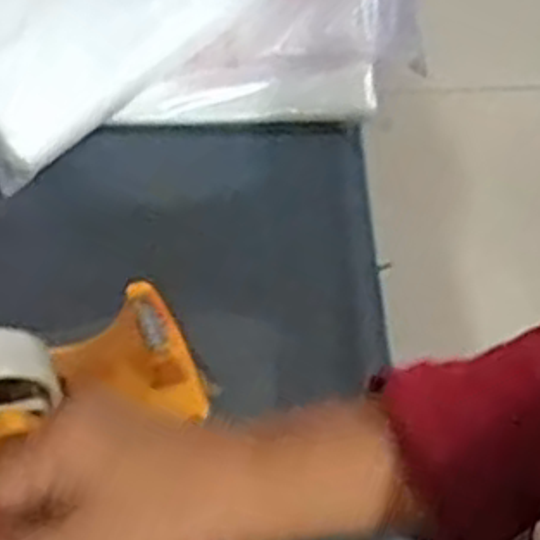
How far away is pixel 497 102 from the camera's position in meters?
1.77

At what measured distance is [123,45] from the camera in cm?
68.1

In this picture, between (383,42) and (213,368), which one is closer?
(213,368)

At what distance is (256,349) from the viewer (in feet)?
2.08

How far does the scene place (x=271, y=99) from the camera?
2.256 feet

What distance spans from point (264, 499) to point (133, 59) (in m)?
0.37

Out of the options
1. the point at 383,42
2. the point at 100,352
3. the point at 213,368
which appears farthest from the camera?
the point at 383,42

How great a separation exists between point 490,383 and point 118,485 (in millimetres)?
144

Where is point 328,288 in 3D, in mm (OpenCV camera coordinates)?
(36, 11, 651)

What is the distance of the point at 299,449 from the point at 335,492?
2.0 centimetres

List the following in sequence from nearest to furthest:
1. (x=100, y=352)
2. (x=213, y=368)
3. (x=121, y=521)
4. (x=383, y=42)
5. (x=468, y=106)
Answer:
(x=121, y=521) < (x=100, y=352) < (x=213, y=368) < (x=383, y=42) < (x=468, y=106)

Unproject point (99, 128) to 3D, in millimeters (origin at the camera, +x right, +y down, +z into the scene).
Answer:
(-110, -91, 674)

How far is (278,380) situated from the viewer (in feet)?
2.05

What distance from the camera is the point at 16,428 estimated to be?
19.83 inches

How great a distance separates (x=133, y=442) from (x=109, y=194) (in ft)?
0.95

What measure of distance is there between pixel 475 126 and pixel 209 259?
1187 millimetres

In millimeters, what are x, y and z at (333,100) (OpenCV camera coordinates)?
(42, -112, 688)

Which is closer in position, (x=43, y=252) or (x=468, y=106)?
(x=43, y=252)

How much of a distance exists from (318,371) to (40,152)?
8.53 inches

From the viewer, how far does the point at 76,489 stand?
387 millimetres

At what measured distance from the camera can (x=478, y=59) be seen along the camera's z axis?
1.76 m

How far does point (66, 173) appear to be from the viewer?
25.86 inches

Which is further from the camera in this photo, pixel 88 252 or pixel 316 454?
pixel 88 252
